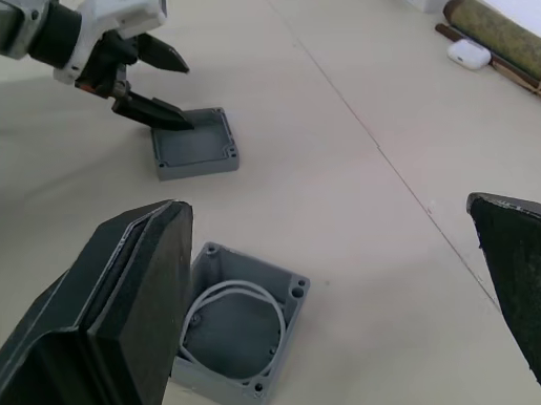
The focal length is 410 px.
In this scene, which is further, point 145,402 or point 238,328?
point 238,328

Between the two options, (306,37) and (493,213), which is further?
(306,37)

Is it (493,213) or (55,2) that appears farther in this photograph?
(55,2)

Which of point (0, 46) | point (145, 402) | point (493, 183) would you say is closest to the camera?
point (145, 402)

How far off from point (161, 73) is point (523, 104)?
1.412 ft

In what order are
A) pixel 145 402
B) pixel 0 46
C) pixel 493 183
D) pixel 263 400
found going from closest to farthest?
pixel 145 402 → pixel 263 400 → pixel 0 46 → pixel 493 183

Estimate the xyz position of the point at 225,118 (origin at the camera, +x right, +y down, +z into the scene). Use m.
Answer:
(-0.042, -0.078, 0.386)

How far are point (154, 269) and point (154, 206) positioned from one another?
0.019 metres

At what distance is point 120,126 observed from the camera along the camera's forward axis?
0.394 m

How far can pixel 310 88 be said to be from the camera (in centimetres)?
46.2

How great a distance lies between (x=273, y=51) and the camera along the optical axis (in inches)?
20.08

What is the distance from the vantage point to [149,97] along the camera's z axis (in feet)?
1.396

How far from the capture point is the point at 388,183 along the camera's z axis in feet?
1.217

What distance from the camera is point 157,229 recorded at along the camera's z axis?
0.254ft

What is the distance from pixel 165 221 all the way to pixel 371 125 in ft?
1.238

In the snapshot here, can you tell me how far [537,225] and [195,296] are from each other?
0.696ft

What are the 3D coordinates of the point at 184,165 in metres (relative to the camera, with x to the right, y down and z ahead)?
(-0.071, -0.031, 0.349)

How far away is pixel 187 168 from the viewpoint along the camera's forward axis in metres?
0.350

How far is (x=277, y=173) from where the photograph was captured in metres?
0.367

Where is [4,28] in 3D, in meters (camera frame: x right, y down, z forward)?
(-0.178, -0.116, 0.281)

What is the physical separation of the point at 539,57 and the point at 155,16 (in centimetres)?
48.9

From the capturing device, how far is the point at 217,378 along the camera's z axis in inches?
8.32

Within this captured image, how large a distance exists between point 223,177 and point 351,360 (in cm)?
18.2
